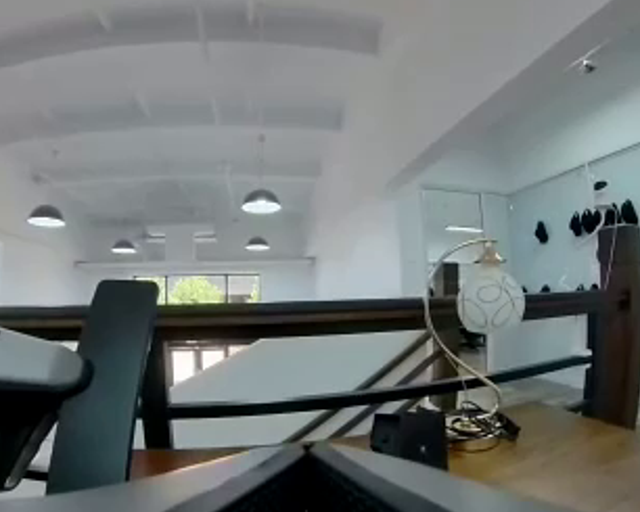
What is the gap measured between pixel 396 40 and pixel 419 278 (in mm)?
2593

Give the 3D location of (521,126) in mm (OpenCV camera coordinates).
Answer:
(2575, -1714, 3605)

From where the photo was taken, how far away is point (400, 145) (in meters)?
2.966

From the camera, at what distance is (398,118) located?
9.820 feet

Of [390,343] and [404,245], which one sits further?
[404,245]

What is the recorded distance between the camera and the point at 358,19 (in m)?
2.991

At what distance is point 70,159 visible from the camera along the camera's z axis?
4409mm

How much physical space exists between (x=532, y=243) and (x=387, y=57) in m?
2.816

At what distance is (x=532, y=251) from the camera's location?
363.0 centimetres

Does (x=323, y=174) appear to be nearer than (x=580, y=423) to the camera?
No

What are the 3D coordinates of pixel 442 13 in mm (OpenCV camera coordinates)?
(955, -1923, 2127)

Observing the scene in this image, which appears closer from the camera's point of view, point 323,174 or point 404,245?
point 404,245

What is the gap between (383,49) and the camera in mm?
3302

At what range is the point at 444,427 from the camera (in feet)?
1.425

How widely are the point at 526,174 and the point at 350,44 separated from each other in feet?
8.686

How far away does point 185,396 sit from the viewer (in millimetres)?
1997

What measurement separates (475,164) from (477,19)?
2442 mm

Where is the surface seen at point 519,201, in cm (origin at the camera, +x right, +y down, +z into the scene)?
(266.4, -77.6, 386.6)

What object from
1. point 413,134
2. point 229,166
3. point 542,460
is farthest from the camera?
point 229,166

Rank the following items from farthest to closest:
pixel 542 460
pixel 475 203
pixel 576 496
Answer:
pixel 475 203
pixel 542 460
pixel 576 496

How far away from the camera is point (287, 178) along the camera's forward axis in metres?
5.887

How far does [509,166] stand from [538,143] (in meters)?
0.565

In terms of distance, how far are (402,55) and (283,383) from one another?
124.76 inches
